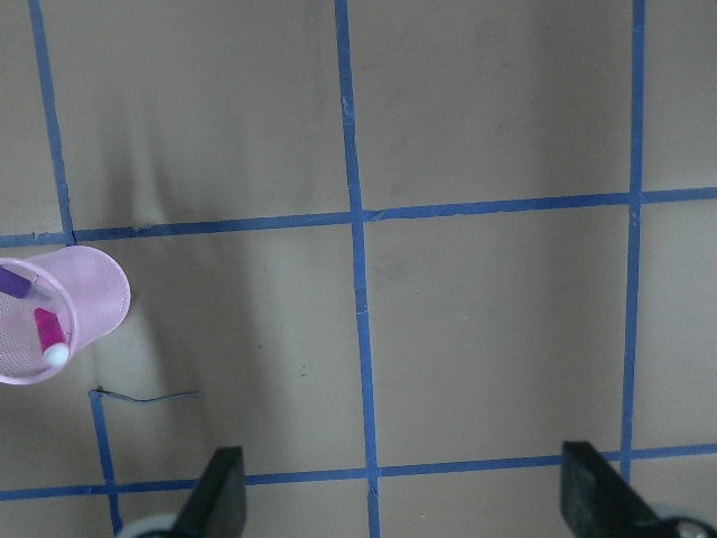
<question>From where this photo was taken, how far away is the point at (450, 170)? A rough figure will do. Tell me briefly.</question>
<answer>438 mm or so.</answer>
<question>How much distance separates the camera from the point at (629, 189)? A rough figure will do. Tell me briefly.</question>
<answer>Around 442 mm.</answer>
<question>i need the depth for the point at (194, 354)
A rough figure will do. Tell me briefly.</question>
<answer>466 mm from the camera.</answer>
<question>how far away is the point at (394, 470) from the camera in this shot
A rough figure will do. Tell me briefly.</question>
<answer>Maybe 488 mm.</answer>
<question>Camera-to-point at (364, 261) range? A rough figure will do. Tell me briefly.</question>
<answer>Approximately 452 mm.</answer>
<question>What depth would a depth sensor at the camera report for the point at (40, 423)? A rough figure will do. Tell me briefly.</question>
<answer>Somewhere near 477 mm.</answer>
